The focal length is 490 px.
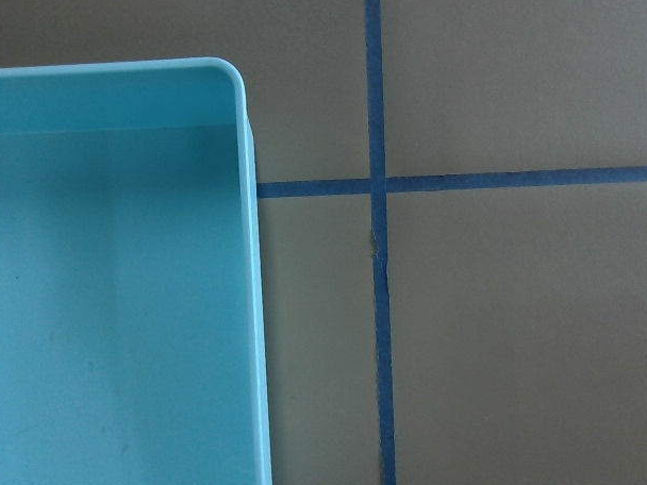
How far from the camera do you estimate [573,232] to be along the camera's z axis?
328 mm

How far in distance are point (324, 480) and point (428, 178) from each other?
8.51 inches

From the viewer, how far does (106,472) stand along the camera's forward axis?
33.2cm

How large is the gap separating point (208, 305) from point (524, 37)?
27.3 cm

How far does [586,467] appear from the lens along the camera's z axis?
1.105 ft

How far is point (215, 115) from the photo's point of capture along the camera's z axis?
0.30 meters

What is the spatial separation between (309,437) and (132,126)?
0.773 ft

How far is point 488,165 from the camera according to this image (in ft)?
1.07

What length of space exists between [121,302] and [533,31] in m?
0.33

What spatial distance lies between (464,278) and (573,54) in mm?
164

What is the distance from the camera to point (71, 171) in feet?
1.06

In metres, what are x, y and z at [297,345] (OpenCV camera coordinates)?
(-0.017, 0.069, 0.330)

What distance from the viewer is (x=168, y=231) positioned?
1.065ft

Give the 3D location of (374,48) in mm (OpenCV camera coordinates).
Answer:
(33, -127, 321)

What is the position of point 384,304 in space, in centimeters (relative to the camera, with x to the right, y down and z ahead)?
(4.1, 4.2, 33.0)

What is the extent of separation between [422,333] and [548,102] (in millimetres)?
175

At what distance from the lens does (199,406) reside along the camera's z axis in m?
0.33

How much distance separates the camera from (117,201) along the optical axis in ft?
1.06
